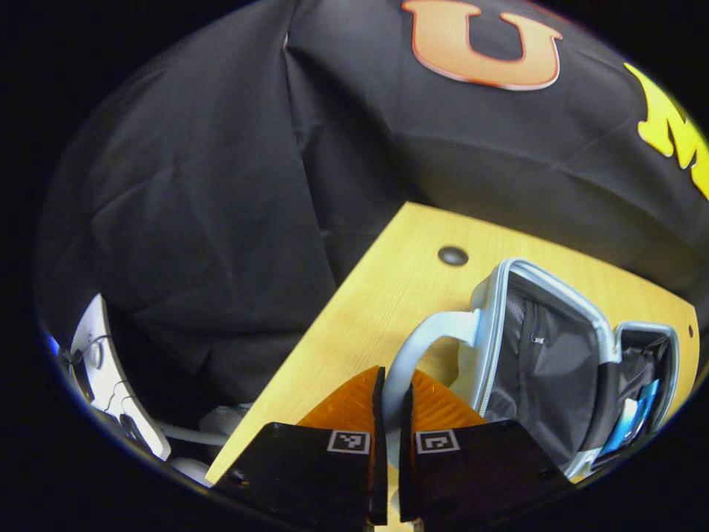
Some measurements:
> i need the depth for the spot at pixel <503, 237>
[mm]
391 mm
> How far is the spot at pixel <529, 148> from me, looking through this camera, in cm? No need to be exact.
27 cm
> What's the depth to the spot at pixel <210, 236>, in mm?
463 mm
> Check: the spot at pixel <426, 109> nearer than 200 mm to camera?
nope
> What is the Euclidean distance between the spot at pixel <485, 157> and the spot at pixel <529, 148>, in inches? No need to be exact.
3 in
